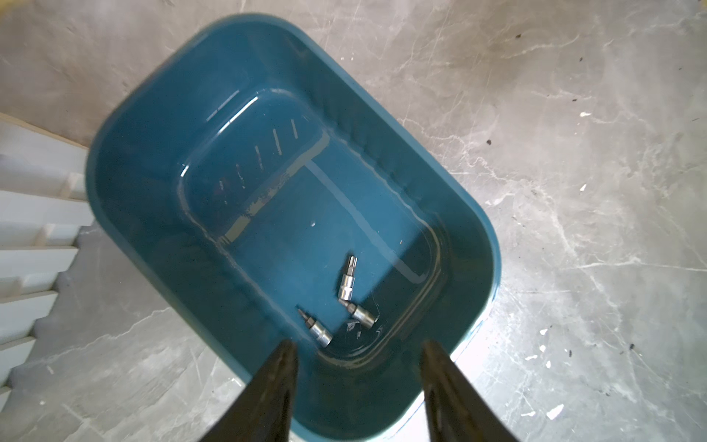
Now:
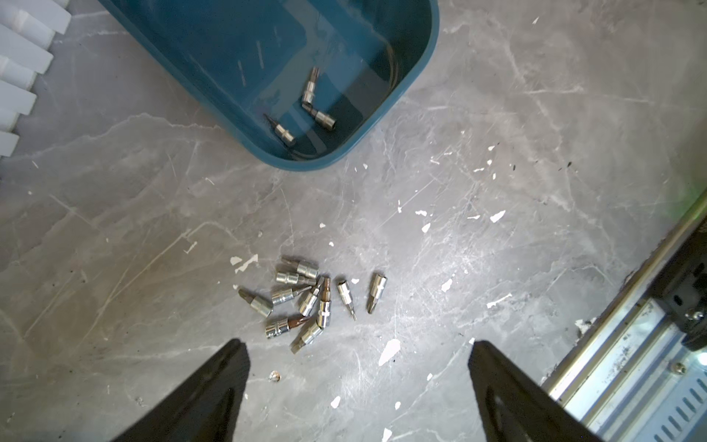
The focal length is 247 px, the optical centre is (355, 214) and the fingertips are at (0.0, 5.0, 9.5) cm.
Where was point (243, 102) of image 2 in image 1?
[272, 292]
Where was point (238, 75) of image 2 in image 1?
[269, 254]
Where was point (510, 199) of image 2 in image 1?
[568, 390]
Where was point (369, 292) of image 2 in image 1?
out of view
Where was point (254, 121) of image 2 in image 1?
[284, 317]
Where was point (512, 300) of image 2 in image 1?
out of view
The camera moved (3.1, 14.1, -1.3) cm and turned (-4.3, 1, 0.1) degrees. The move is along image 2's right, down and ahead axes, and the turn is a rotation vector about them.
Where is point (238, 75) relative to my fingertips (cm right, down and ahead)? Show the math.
In image 1: (269, 254)
Lens distortion: small
With the camera's turn undone = (269, 254) rotated by (4.3, -1, -0.1) degrees = (265, 236)
Parallax in y = 236 - 75 = 161 px
Pixels from centre = 236 - 214 = 22 px
Depth = (focal length * move down - pixels from centre * move ahead) / parallax = (247 * 14.1 - 22 * (-1.3)) / 161 = (3482.7 - (-28.6)) / 161 = 3511.3 / 161 = 21.8 cm
Right of the camera: about -10.3 cm
Down from the camera: about -11.5 cm
From the fingertips = (right, down, depth) - fingertips = (-10.3, -11.5, 21.8) - (0.0, 5.0, 9.5) = (-10.3, -16.5, 12.3) cm
Between the fingers? no
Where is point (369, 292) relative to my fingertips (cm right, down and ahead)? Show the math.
In image 1: out of view, so can't triangulate
Depth by eye: about 22.8 cm
Right of the camera: about 1.3 cm
Down from the camera: about 6.7 cm
From the fingertips = (right, down, depth) - fingertips = (1.3, 6.7, 22.8) - (0.0, 5.0, 9.5) = (1.3, 1.7, 13.3) cm
Between the fingers? no
